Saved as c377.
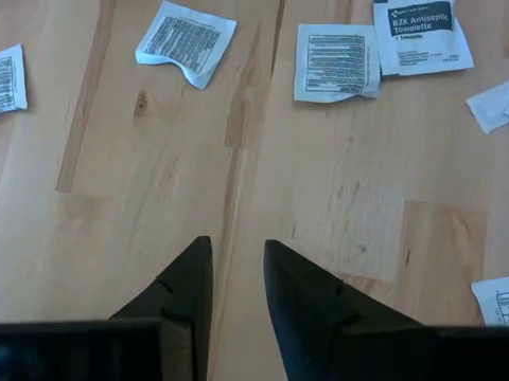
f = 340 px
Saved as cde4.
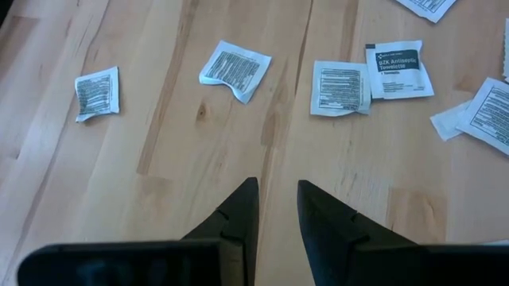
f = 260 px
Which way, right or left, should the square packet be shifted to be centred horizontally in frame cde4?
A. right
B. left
B. left
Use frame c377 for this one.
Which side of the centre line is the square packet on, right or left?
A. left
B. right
B. right
